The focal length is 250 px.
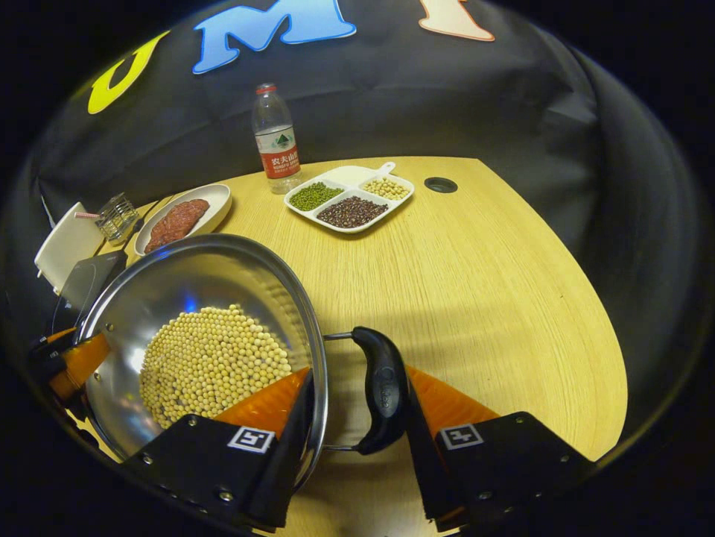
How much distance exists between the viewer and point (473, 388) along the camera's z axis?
144mm

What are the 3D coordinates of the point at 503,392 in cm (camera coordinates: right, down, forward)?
(11.5, 10.8, 13.6)

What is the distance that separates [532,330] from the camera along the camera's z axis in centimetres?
17.0

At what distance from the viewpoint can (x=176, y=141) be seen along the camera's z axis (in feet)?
1.22

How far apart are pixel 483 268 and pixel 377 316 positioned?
127 mm

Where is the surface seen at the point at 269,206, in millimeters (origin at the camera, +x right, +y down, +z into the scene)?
(-142, -114, 359)

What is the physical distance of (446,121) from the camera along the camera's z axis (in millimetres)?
386

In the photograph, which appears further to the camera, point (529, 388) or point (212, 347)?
point (212, 347)

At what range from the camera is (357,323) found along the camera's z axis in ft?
0.65

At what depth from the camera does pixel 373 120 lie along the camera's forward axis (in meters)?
0.40

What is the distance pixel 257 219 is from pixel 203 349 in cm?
23.5

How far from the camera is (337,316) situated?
0.21 metres

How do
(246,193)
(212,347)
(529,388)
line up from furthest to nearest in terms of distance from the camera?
(246,193)
(212,347)
(529,388)

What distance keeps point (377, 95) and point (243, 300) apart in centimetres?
47.1

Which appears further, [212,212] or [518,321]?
[212,212]

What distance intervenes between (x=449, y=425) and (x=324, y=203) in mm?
304

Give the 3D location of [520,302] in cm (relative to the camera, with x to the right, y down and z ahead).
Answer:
(15.9, 3.6, 19.2)

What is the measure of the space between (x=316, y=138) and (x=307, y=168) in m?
0.08

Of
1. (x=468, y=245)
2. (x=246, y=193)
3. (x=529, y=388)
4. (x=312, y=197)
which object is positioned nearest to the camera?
(x=529, y=388)

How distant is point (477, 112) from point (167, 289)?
2.070 feet

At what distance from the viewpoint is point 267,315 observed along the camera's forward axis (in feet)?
0.61

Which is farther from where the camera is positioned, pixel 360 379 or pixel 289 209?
pixel 289 209

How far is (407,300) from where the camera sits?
8.27 inches
